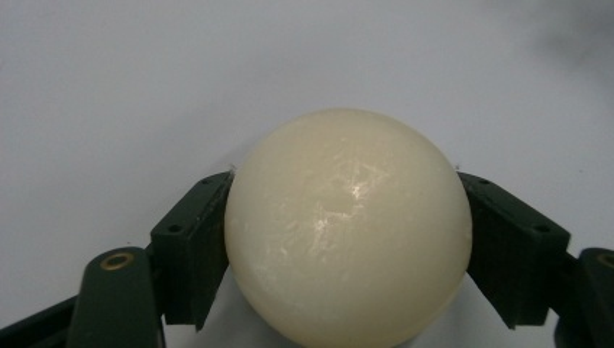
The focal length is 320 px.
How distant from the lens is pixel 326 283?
6.1 centimetres

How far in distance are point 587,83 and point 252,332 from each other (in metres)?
0.178

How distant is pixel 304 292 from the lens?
6.1 cm

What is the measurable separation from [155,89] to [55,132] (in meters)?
0.044

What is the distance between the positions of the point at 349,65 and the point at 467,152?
64 millimetres

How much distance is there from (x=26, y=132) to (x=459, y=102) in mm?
184

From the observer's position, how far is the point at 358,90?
14.0 cm

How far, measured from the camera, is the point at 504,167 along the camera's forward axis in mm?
125

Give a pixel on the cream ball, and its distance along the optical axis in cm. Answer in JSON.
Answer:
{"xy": [348, 224], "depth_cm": 6.5}

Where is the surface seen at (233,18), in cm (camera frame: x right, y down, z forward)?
(-3.7, -7.9, 15.9)

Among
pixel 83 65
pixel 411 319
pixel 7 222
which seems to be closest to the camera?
pixel 411 319

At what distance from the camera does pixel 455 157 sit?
0.126 m

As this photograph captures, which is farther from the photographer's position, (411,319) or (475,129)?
(475,129)

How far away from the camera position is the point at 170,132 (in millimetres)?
130

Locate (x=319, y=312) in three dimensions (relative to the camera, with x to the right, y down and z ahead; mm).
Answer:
(2, 27, 60)

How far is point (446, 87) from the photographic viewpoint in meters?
0.141

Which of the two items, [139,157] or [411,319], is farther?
[139,157]

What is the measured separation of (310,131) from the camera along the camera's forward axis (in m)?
0.077
